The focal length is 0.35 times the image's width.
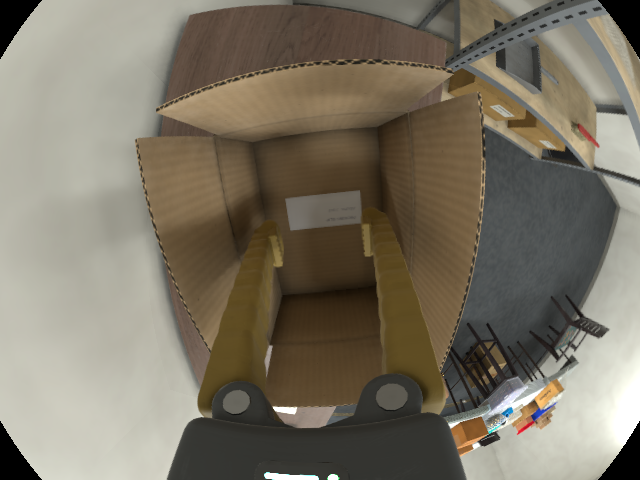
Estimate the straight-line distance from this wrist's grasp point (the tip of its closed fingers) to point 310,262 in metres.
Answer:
0.13

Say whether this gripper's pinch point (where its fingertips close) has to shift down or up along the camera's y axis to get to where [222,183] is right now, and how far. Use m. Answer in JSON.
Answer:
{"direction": "up", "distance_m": 0.047}

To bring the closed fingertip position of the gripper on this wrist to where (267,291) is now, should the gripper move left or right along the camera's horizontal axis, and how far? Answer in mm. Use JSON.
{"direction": "left", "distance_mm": 37}

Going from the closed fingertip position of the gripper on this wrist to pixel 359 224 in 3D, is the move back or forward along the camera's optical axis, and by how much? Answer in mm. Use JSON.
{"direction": "forward", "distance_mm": 101}

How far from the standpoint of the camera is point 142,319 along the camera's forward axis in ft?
1.03

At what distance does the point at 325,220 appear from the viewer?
331mm

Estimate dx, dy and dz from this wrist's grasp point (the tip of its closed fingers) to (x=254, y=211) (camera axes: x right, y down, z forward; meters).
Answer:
(-0.088, -0.030, 0.050)

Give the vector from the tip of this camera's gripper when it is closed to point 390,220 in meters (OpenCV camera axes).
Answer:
(0.095, -0.019, 0.057)

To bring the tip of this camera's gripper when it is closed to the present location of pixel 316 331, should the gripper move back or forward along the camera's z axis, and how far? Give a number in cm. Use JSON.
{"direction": "forward", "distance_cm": 5.7}

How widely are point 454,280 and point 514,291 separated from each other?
211.0 cm

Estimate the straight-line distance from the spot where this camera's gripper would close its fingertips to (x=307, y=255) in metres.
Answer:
0.13

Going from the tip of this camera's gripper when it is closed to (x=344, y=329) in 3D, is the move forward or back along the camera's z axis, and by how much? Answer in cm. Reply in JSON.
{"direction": "forward", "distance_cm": 5.4}

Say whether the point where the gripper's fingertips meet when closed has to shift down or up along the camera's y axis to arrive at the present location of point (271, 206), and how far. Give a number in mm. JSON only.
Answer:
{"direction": "up", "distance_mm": 43}

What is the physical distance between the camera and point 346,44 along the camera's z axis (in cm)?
23.5

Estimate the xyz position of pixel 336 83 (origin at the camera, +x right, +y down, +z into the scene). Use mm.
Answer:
(10, -91, 107)

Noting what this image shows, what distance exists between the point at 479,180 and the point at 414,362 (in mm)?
105

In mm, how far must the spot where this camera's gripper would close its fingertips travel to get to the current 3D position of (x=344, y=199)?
105

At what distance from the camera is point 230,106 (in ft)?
0.39

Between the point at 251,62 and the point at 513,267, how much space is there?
2.04 m

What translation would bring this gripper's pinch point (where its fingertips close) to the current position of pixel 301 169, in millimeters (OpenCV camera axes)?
(-28, -93, 71)
